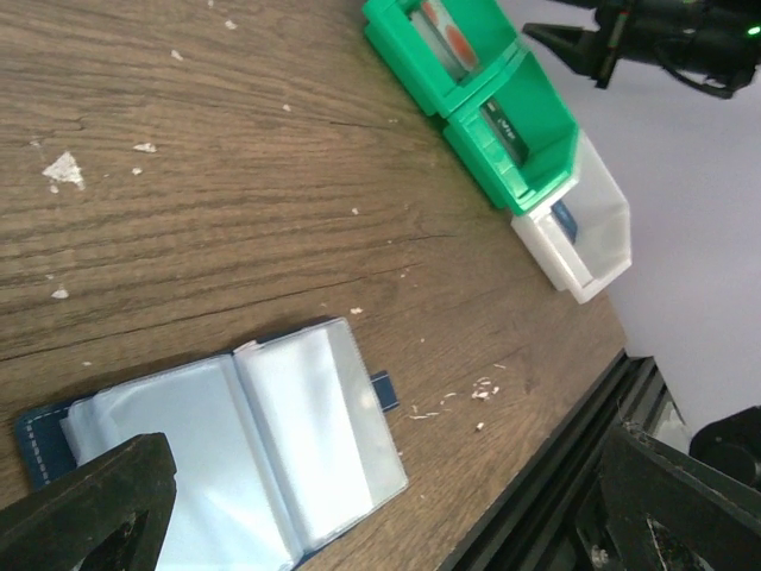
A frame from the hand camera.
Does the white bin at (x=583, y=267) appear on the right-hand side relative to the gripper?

yes

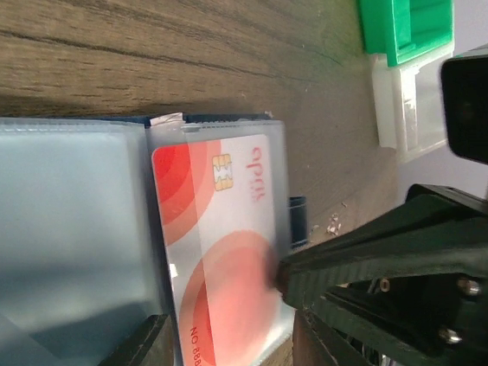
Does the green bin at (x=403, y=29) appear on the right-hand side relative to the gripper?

yes

